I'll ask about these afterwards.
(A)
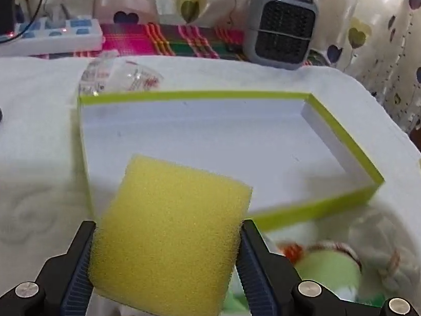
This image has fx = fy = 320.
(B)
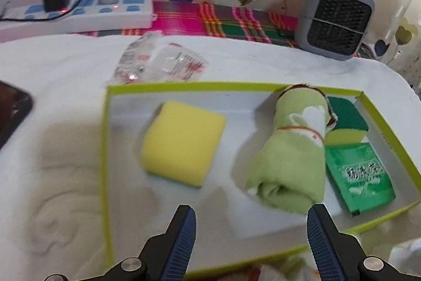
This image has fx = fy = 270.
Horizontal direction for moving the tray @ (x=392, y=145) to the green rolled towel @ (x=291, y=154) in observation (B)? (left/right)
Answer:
left
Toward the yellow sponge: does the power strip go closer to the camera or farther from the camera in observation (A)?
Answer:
closer
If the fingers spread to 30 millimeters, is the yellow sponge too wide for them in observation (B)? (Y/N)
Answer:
Y
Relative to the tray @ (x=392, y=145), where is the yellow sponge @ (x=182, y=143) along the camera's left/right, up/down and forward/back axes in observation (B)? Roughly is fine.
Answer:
204 millimeters left; 4 millimeters up; 84 millimeters back
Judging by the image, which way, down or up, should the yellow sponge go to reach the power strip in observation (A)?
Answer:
up
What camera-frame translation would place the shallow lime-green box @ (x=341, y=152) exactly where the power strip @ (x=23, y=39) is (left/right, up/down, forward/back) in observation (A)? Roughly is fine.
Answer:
405 millimeters left; 162 millimeters up; 88 millimeters forward
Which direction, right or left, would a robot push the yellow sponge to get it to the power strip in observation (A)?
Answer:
left
